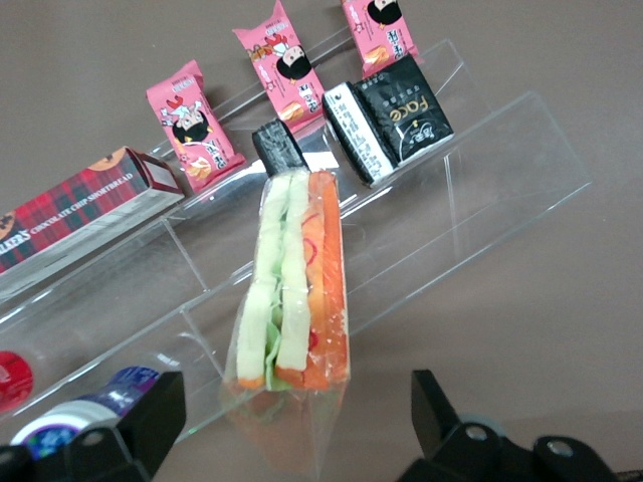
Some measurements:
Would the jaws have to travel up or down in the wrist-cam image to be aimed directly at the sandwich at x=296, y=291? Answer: up
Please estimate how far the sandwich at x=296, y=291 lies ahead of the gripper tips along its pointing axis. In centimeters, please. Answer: 4.0 centimetres
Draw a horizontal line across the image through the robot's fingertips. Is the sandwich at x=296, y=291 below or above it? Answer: above
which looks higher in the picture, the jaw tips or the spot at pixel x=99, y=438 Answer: the jaw tips
